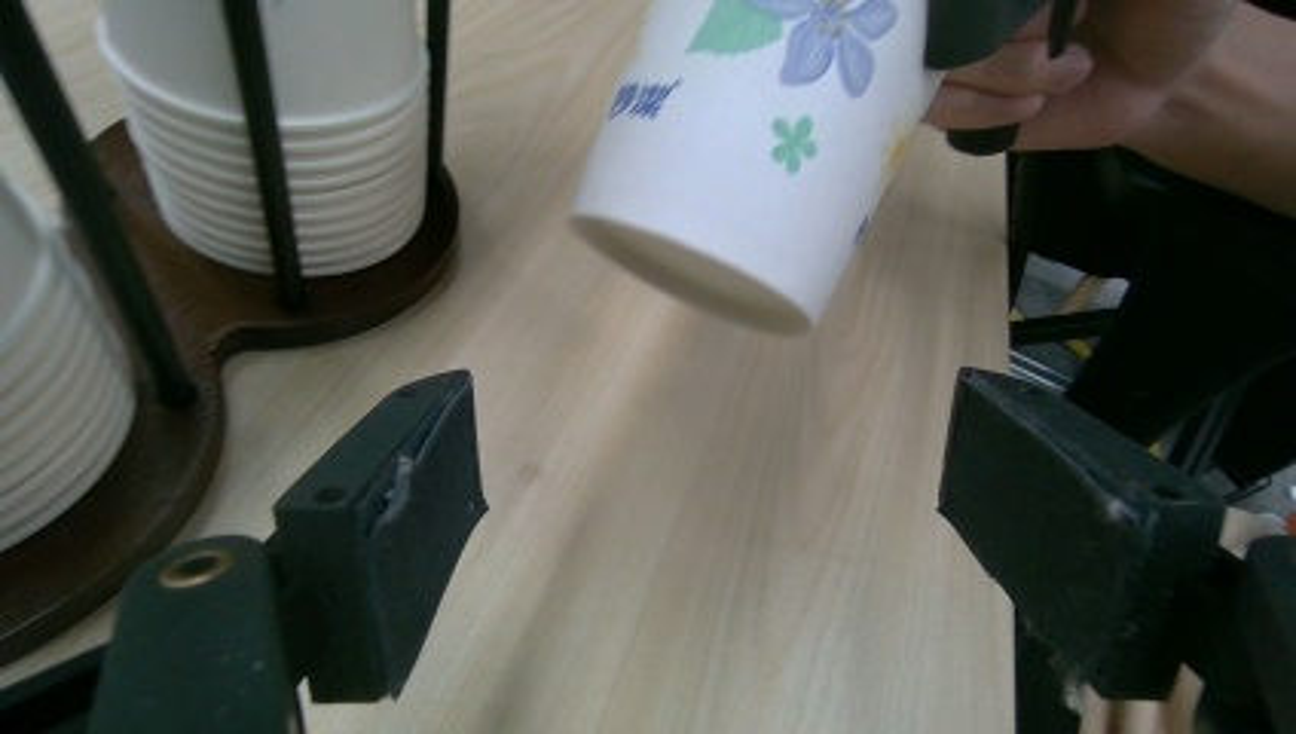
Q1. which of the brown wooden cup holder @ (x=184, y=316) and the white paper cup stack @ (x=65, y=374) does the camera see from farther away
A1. brown wooden cup holder

